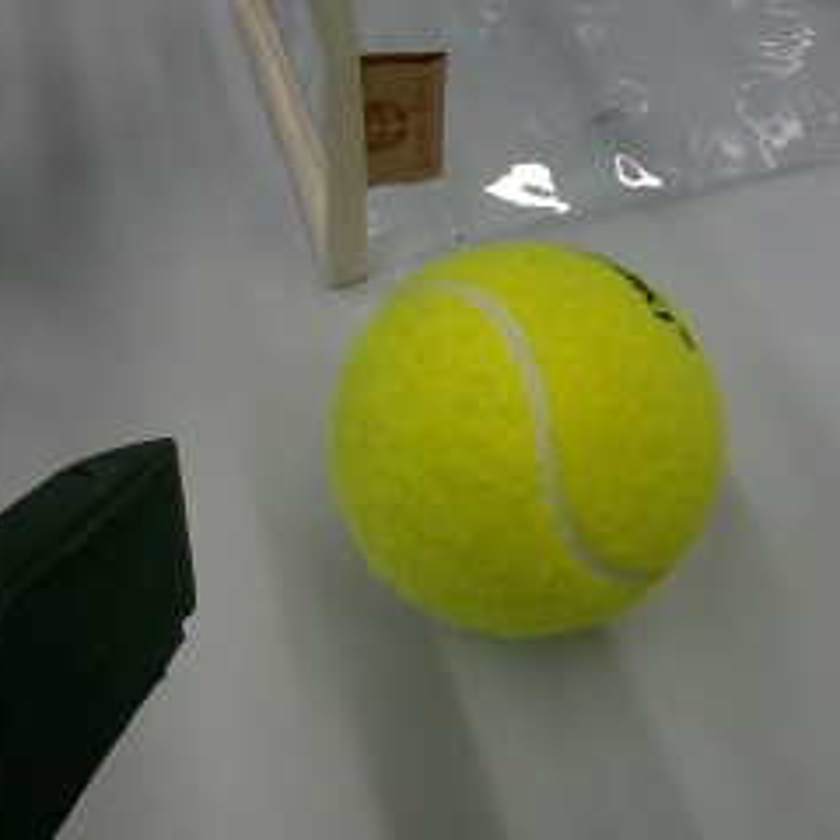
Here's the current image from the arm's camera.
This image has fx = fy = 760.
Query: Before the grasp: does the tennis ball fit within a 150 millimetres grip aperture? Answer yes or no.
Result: yes
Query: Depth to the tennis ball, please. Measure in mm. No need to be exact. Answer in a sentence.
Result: From where the picture was taken, the tennis ball is about 104 millimetres away.
